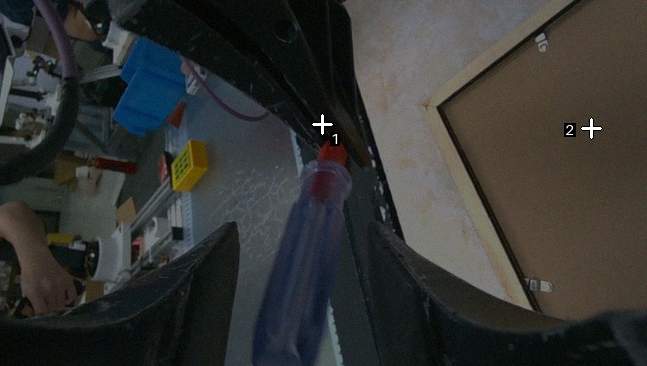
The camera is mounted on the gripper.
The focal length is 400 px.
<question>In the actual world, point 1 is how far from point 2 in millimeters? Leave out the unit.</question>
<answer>232</answer>
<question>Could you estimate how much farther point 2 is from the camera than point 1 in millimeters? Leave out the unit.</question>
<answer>122</answer>
